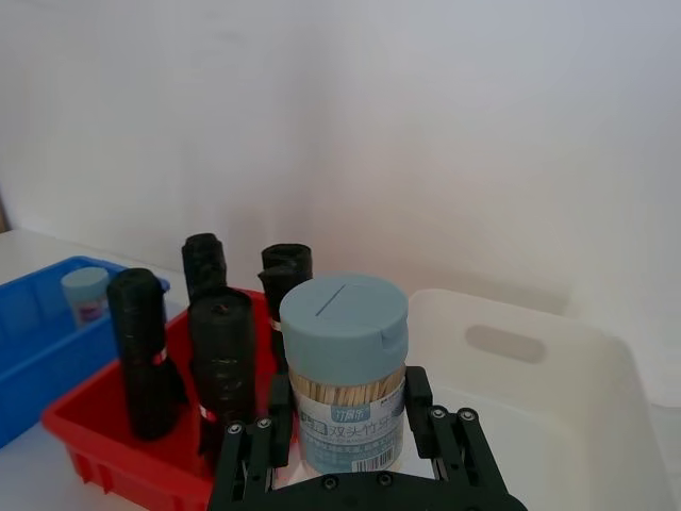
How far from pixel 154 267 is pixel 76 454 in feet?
1.350

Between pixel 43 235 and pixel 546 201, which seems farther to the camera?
pixel 43 235

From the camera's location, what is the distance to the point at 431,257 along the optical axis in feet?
1.629

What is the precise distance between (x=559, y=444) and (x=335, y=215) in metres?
0.340

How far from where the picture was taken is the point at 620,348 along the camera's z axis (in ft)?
1.167

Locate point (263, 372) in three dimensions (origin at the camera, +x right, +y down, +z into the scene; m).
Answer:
(-0.087, 0.134, 0.482)

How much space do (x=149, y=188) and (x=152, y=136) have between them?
0.085m

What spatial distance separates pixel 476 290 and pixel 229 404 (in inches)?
12.07

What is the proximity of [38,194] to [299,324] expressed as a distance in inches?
33.24

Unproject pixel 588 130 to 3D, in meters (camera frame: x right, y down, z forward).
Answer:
(0.229, -0.115, 0.380)

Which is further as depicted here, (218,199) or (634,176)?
(218,199)

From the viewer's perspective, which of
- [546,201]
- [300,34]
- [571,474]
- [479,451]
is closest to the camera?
[479,451]

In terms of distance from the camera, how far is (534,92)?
387 mm

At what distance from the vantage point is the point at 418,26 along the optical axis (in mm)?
406

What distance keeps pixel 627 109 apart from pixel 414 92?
0.191 metres

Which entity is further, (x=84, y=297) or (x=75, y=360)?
(x=84, y=297)

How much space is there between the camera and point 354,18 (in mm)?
428

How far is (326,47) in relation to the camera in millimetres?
452

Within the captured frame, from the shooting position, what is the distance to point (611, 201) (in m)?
0.395

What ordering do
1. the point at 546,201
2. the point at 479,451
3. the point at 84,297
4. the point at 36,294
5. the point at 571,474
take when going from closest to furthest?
the point at 479,451 < the point at 571,474 < the point at 546,201 < the point at 84,297 < the point at 36,294

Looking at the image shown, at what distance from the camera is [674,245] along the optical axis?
1.269ft

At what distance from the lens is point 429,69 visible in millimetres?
418

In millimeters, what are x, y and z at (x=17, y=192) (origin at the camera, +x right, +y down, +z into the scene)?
(-611, -121, 789)
